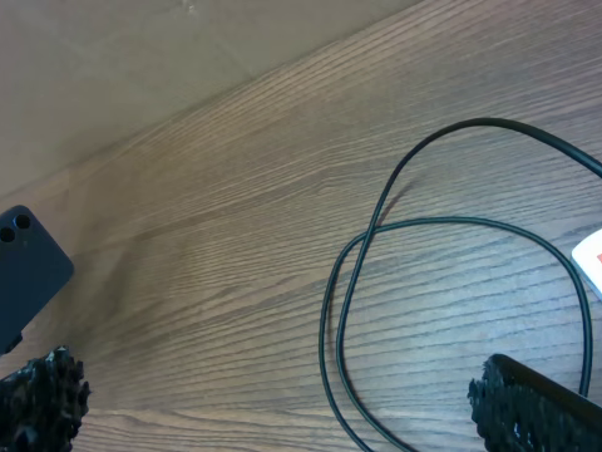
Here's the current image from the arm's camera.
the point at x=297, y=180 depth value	42.4 centimetres
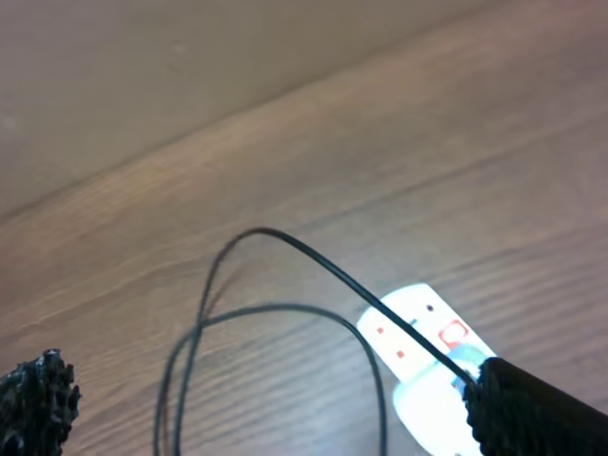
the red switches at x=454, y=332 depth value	30.3 centimetres
